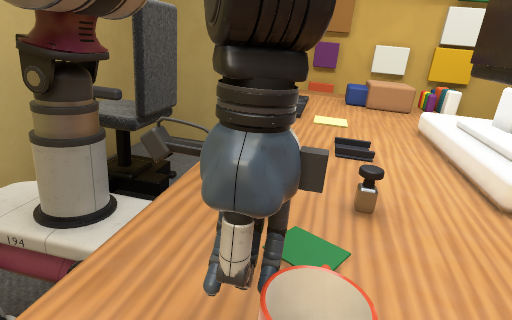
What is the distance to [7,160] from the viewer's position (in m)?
1.84

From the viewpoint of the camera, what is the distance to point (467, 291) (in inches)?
16.76

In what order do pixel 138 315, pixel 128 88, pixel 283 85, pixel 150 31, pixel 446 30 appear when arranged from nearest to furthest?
pixel 283 85 < pixel 138 315 < pixel 150 31 < pixel 446 30 < pixel 128 88

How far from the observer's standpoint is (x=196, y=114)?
10.827 ft

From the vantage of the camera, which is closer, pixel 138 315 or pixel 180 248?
pixel 138 315

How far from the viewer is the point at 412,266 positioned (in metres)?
0.47

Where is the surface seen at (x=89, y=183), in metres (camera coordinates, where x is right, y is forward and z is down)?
(-0.405, 0.796, 0.057)

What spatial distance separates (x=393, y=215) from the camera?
1.990ft

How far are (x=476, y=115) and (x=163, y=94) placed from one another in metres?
2.33

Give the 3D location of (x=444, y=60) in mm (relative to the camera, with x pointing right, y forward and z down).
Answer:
(1397, 2423, -737)

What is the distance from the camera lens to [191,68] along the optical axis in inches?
124.35

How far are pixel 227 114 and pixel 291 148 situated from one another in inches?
2.01

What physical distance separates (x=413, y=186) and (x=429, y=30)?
2161mm

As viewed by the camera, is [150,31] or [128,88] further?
[128,88]

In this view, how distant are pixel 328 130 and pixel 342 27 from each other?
65.00 inches

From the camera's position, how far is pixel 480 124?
94.7 centimetres

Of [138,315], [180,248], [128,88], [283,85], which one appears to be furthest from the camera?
[128,88]

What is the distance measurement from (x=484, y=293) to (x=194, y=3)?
122.49 inches

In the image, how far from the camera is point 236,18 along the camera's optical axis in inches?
7.38

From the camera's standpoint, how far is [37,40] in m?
0.66

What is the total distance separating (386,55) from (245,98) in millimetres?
2607

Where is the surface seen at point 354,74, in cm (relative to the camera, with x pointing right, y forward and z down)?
(79.1, 262.5, -68.7)

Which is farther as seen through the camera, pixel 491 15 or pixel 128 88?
pixel 128 88
